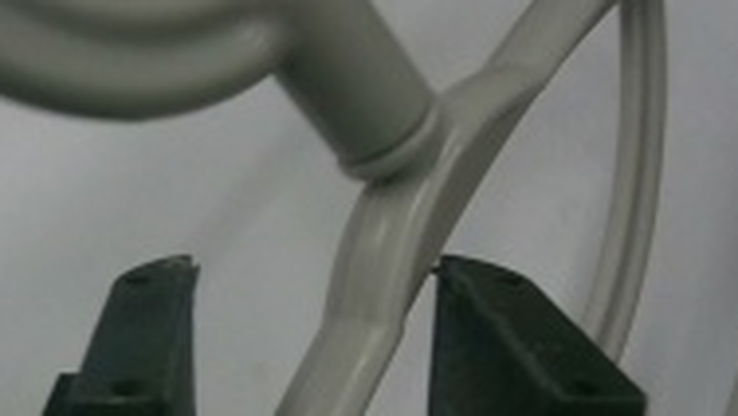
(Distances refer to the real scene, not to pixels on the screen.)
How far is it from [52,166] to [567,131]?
6.43 inches

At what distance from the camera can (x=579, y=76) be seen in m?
0.31

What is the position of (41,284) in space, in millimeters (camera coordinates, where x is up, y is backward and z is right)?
(-21, -220, -89)

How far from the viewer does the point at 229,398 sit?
0.21 metres

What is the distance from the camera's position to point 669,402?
226 mm

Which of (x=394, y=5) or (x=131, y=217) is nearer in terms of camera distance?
(x=131, y=217)

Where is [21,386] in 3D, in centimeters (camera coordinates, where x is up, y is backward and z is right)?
(-4.4, -19.9, -8.6)

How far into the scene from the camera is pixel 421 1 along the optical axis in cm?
32.6

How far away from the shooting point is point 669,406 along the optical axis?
0.23 m

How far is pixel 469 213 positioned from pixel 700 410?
0.08 m

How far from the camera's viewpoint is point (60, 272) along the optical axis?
8.79 inches

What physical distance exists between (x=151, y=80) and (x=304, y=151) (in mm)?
189

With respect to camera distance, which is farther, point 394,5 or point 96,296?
point 394,5

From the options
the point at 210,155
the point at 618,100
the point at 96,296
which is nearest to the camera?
the point at 96,296

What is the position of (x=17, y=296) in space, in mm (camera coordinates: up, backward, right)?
(-23, -216, -94)

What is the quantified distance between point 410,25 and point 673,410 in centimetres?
16.0

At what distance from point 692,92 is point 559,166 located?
6.6 centimetres

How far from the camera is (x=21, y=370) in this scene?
20.2cm

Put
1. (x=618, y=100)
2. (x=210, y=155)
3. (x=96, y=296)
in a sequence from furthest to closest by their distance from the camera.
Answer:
(x=618, y=100) > (x=210, y=155) > (x=96, y=296)

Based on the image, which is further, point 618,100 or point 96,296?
point 618,100

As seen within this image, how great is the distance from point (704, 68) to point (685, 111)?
0.089 ft

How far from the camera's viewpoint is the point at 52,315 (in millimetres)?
214

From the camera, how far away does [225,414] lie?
0.20 metres
